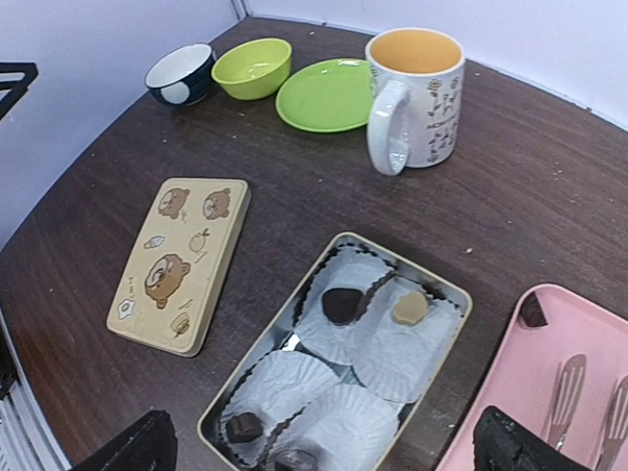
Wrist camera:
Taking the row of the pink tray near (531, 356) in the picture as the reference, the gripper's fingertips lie below it.
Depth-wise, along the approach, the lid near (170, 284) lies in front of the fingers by 22 cm.
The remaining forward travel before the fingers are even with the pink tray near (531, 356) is 12 cm.
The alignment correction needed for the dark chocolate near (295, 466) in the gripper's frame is 2 cm left and 14 cm down.
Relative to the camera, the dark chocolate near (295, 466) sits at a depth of 22 cm.
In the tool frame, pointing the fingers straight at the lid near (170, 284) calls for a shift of 15 cm left and 8 cm down.
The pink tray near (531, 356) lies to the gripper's right.
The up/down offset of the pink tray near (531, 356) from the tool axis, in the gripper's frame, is 9 cm down.
